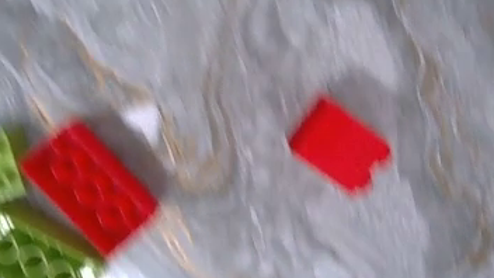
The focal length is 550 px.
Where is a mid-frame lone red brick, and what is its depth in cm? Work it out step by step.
Pixel: (338, 143)
Edge pixels: (320, 173), (359, 120)
Size in the image = √((359 - 320)² + (173 - 120)²) = 66 px
Physical size ≈ 3.2 cm
Depth = focal length · physical size / size in the image = 550 · 3.2 / 66 = 26.7 cm
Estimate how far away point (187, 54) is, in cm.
28.5
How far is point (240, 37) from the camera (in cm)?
28.6
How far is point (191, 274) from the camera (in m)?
0.298
